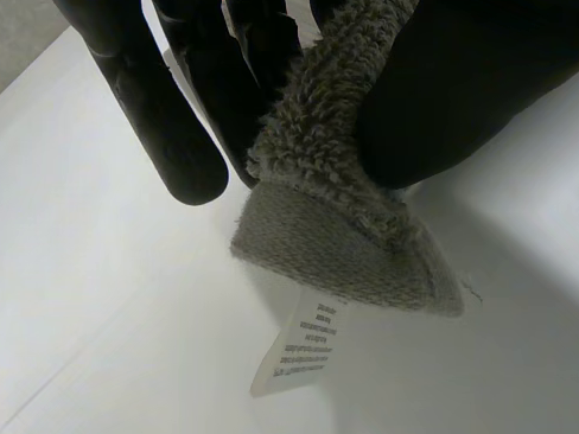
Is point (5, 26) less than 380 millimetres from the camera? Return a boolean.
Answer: false
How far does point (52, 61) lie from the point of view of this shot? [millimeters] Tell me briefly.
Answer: It's about 594 millimetres away.
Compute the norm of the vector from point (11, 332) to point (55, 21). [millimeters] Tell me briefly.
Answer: Around 483 millimetres, point to point.
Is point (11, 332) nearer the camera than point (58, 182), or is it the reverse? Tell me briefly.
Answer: That's point (11, 332).
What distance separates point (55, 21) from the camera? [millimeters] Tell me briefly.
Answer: 633 millimetres.
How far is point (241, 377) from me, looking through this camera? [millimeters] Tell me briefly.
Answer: It's roughly 198 millimetres from the lens.
